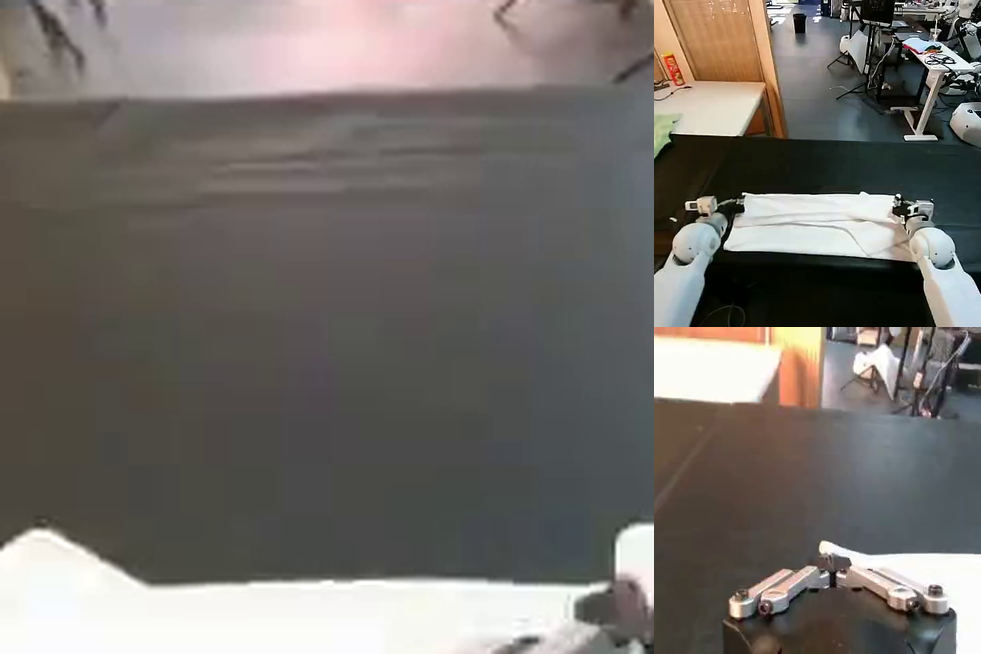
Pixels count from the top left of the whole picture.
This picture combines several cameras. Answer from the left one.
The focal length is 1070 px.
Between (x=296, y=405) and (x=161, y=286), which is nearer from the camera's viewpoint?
(x=296, y=405)

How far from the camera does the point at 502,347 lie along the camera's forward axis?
1.006 ft

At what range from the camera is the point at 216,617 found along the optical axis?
0.781ft

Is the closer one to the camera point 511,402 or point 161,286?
point 511,402

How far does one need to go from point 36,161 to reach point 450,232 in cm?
20.0

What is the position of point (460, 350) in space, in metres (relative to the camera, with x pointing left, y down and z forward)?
(-0.039, 0.007, 0.309)

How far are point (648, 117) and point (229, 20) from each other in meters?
3.402

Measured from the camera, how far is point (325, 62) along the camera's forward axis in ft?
10.457

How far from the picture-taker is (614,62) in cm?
285.4

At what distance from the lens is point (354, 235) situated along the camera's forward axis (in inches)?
15.12

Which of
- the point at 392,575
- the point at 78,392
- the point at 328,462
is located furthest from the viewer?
the point at 78,392

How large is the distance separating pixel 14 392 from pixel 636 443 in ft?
0.585

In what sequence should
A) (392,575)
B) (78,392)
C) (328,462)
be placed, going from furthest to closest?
(78,392) → (328,462) → (392,575)

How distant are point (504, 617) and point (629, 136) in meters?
0.261

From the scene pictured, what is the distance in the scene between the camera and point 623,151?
0.411 m

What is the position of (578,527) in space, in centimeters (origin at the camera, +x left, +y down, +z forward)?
(-5.7, 4.6, 23.7)

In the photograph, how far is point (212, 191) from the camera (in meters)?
0.436

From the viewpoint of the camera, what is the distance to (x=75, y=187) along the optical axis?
1.504ft

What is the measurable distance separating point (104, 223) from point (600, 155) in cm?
18.9

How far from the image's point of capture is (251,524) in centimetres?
26.1

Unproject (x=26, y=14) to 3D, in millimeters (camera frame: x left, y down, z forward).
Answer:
(940, -1019, 3845)

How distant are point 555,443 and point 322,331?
92mm

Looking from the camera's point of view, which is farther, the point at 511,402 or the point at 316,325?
the point at 316,325
